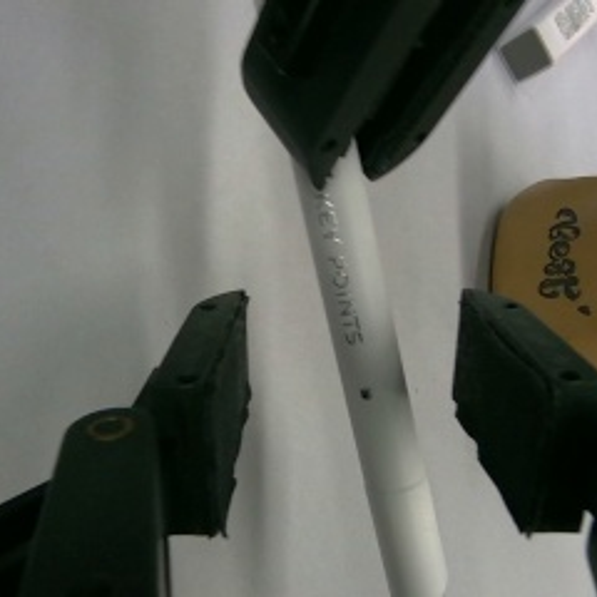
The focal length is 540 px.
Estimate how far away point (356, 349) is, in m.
0.099
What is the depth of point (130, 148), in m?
0.138
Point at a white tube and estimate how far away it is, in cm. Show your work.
Location: (339, 225)
Endpoints: (344, 382), (400, 370)
Span in the image = √((400 - 344)² + (382 - 370)²) = 57 px
True span ≈ 1.1 cm
Distance from the camera = focal length × true span / span in the image = 540 × 1.1 / 57 = 10.4 cm
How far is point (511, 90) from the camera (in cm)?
24.0
